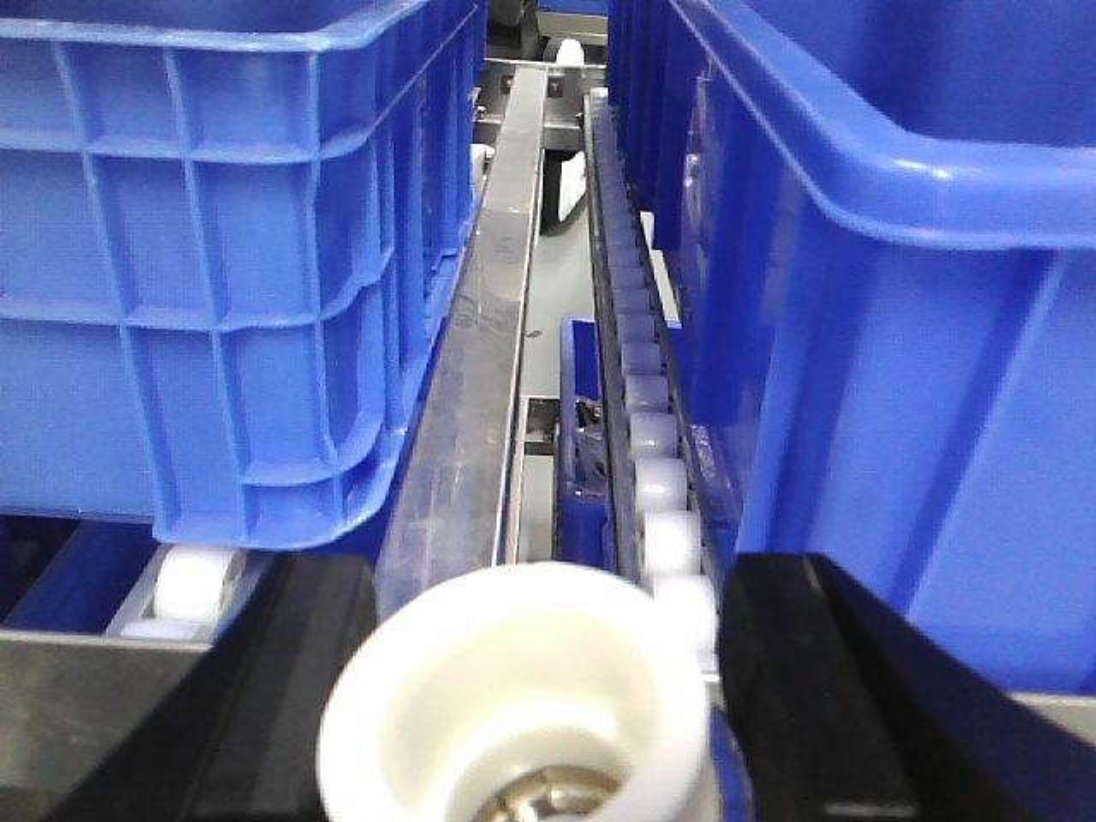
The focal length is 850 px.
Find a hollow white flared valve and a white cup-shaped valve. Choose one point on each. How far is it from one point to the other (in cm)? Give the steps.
Hollow white flared valve: pixel (199, 574), depth ≈ 29.6 cm
White cup-shaped valve: pixel (526, 689), depth ≈ 9.3 cm
Difference in the image plane ≈ 12.3 cm
Depth difference = 29.6 - 9.3 = 20.3 cm
Distance = √(difference in the image plane² + depth difference²) = √(12.3² + 20.3²) = 23.7 cm
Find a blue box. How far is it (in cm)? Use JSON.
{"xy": [237, 187], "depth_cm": 23.4}
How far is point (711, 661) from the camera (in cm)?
26.9
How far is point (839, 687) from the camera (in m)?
0.083
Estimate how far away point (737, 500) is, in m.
0.309
